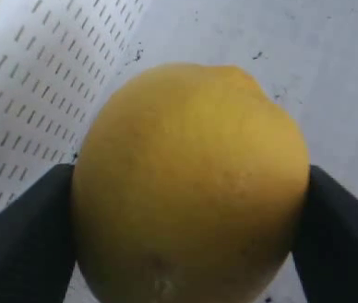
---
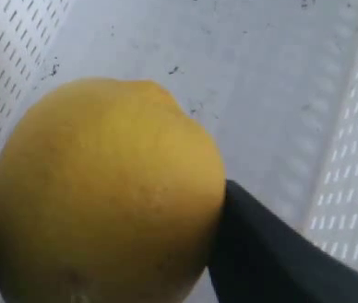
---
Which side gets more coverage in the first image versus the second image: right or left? left
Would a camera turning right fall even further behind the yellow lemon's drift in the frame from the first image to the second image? yes
